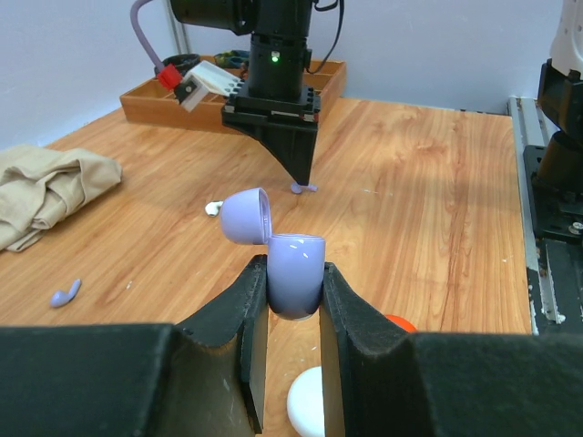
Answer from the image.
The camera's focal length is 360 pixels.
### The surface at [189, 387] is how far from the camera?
47 millimetres

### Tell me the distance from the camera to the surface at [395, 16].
658 millimetres

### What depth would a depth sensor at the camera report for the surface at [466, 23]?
622 millimetres

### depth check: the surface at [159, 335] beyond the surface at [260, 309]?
no

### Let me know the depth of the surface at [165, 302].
326 millimetres

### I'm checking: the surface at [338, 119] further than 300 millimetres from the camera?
yes

